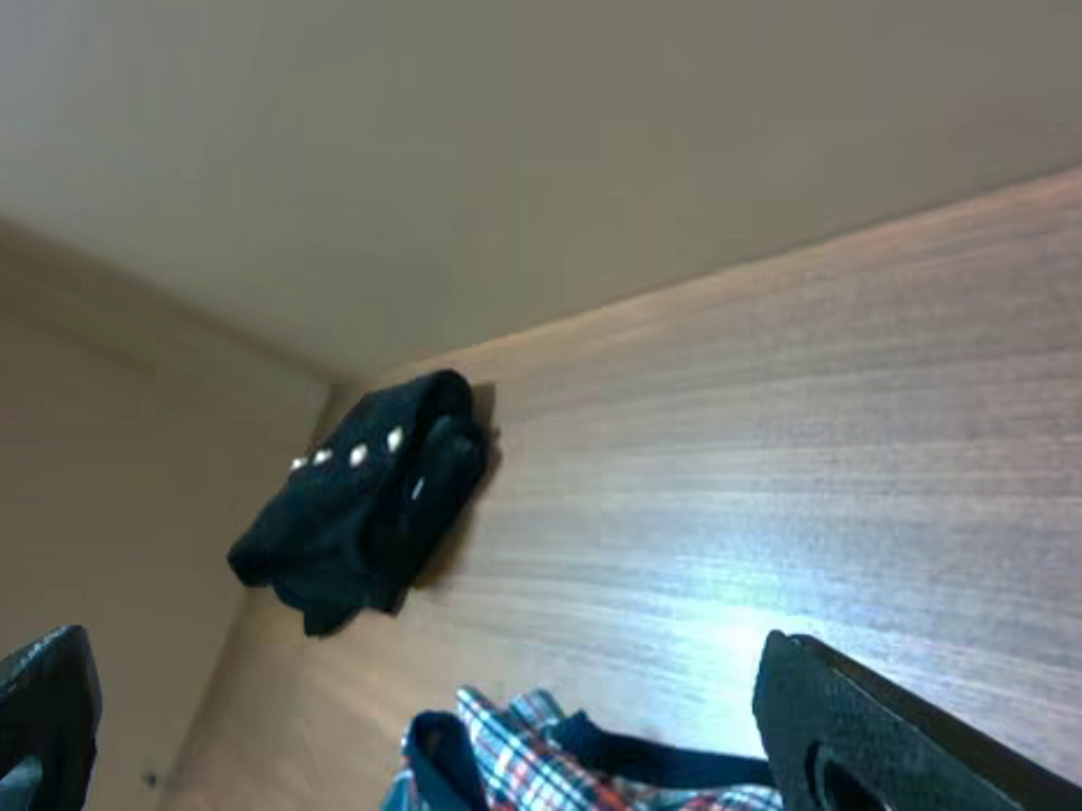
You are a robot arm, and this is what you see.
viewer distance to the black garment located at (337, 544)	71.0 cm.
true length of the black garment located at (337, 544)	29.3 cm.
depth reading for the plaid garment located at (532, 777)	33.6 cm.
